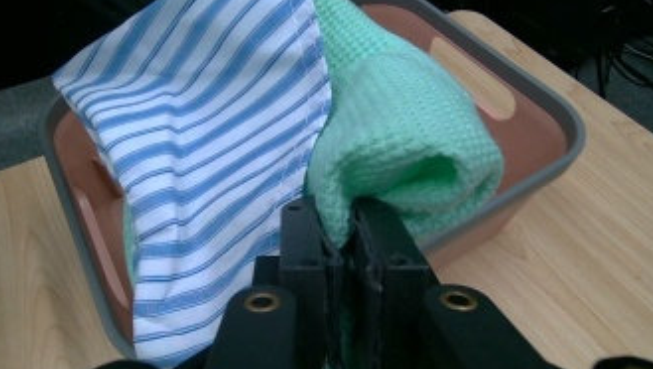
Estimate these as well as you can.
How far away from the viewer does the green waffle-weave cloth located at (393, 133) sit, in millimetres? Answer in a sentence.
The green waffle-weave cloth located at (393, 133) is at a depth of 94 millimetres.
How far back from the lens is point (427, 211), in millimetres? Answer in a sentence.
From where the picture was taken, point (427, 211) is about 114 millimetres away.
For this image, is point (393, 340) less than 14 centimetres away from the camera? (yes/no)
Yes
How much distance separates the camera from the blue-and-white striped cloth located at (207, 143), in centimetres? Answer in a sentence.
The depth of the blue-and-white striped cloth located at (207, 143) is 14.8 centimetres.
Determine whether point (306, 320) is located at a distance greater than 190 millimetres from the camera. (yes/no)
No
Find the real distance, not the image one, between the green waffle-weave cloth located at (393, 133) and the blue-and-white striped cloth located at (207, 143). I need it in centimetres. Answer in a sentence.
A straight line from the green waffle-weave cloth located at (393, 133) to the blue-and-white striped cloth located at (207, 143) would be 7.8 centimetres long.
